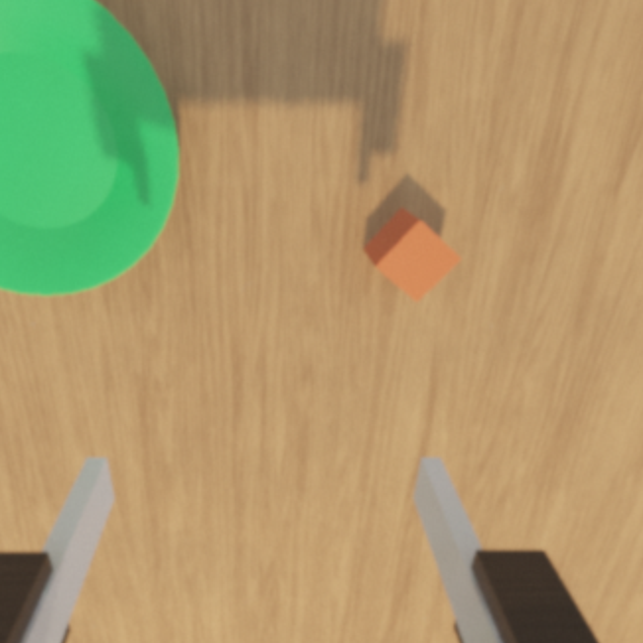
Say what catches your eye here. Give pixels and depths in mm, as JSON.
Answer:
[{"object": "block", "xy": [411, 255], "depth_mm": 222}, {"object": "plate", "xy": [10, 125], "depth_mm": 195}]

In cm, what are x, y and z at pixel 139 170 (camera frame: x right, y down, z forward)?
(-8.7, -7.2, 20.5)

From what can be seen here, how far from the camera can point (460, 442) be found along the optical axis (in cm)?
31.6

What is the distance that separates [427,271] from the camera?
227mm

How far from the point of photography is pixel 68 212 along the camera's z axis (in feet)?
0.71

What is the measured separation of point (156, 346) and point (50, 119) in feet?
0.42

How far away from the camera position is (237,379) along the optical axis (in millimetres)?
274

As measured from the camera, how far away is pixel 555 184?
247mm

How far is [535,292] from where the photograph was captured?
27.4cm

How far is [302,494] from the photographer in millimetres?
320

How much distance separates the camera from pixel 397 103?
219 mm

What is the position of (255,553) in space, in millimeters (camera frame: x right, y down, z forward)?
(-51, 167, 340)
